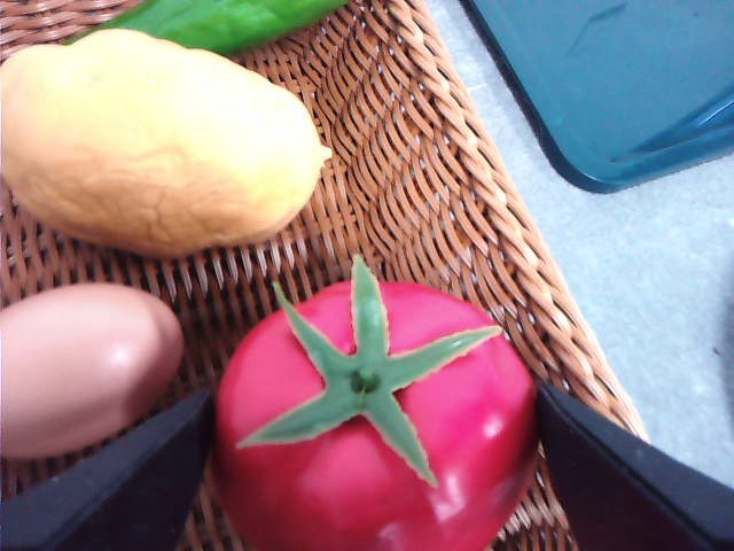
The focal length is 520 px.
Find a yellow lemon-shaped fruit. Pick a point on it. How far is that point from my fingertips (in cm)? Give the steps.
Where the fingertips would meet: at (379, 401), depth: about 12.3 cm
Yellow lemon-shaped fruit: at (156, 137), depth: about 14.0 cm
Ahead = object depth - fingertip depth = 14.0 - 12.3 = 1.7 cm
Right of the fingertips: about -6.0 cm
Down from the fingertips: about -6.7 cm
Total distance = sqrt(ahead^2 + right^2 + down^2) = sqrt(1.7^2 + (-6.0)^2 + (-6.7)^2) = 9.2 cm
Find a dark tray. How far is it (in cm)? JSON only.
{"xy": [618, 80], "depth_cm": 26.5}
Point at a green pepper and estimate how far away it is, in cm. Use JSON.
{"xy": [219, 17], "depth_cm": 17.7}
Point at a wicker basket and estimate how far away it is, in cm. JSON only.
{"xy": [483, 241], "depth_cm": 16.0}
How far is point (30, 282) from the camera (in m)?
0.18
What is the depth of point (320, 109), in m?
0.22
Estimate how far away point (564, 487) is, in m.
0.11
